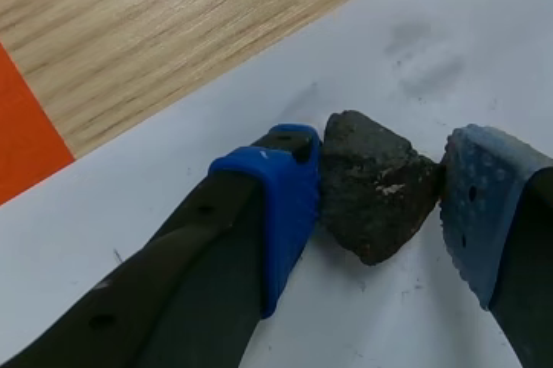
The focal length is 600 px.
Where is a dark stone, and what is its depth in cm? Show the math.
Location: (381, 187)
Endpoints: (320, 152), (419, 227)
Span in pixels = sqrt((419 - 320)^2 + (227 - 152)^2) = 124 px
Physical span: about 2.6 cm
Depth = focal length * physical span / span in pixels = 600 * 2.6 / 124 = 12.6 cm
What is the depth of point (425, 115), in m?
0.122
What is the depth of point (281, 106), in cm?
11.6
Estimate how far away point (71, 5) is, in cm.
10.9
